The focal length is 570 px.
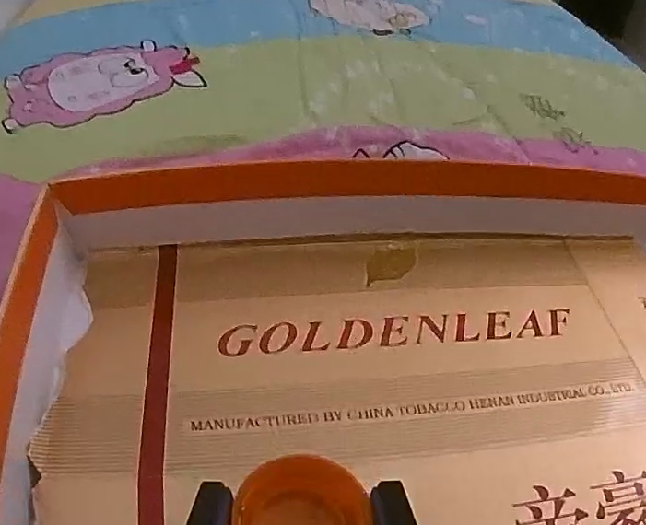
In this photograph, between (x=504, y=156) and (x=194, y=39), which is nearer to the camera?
(x=504, y=156)

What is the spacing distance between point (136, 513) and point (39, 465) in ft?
0.098

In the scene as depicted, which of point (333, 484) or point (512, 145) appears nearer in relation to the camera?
point (333, 484)

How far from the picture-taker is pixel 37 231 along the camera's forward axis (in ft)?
0.502

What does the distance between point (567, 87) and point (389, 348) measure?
0.251 metres

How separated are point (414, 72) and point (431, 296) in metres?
0.179

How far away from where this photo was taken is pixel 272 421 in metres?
0.143

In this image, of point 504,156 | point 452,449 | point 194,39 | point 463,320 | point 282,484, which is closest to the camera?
point 282,484

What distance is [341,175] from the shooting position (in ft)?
0.597

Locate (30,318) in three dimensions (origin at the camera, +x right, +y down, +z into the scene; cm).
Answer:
(-8.1, 1.3, 14.2)

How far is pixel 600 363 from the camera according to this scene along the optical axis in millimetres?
164

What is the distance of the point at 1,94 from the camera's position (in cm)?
29.1

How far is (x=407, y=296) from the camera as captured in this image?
0.180 m

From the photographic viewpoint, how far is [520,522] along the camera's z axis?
12.4 cm

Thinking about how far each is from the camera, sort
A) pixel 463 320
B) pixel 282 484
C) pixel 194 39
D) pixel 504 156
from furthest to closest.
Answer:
pixel 194 39, pixel 504 156, pixel 463 320, pixel 282 484

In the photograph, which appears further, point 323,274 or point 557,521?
point 323,274

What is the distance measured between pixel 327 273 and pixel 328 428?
0.058 metres

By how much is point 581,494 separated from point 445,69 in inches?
10.17

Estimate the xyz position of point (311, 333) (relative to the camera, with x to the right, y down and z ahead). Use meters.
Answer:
(-0.003, 0.021, 0.166)

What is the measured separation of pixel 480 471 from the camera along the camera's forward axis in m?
0.133

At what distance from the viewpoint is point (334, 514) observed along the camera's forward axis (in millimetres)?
112

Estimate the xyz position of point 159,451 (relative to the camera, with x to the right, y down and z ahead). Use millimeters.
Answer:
(-41, 46, 131)

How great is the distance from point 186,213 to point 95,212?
0.030 meters
